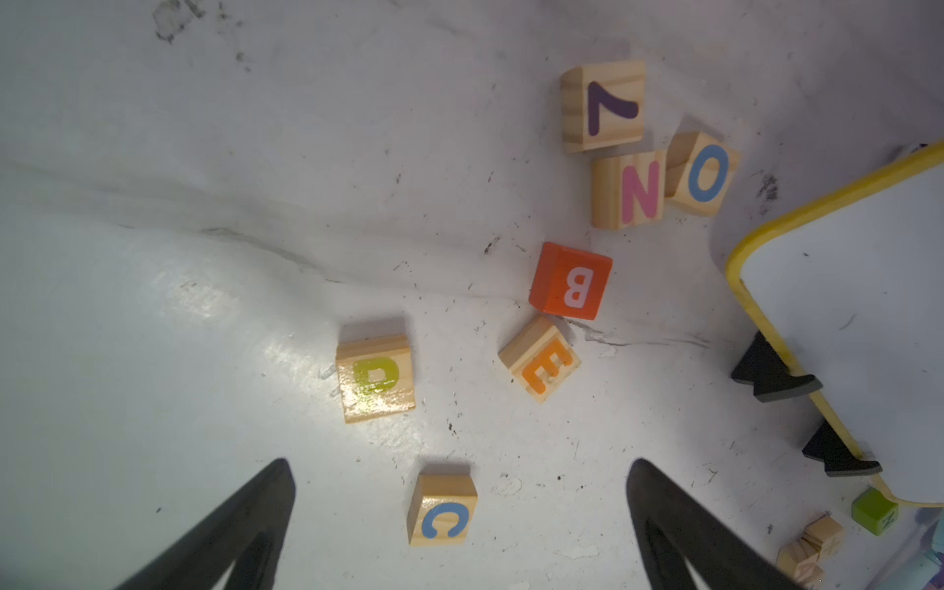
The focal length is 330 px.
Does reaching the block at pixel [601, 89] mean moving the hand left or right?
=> right
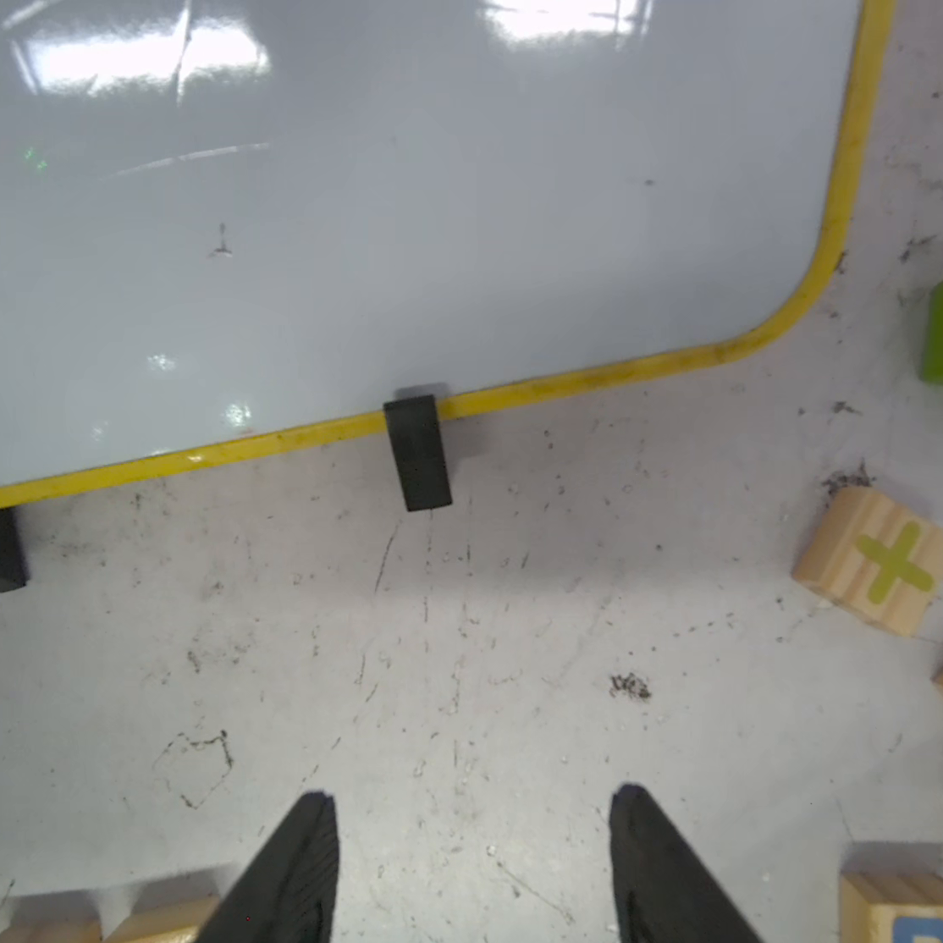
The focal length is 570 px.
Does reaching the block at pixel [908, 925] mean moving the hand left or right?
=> right
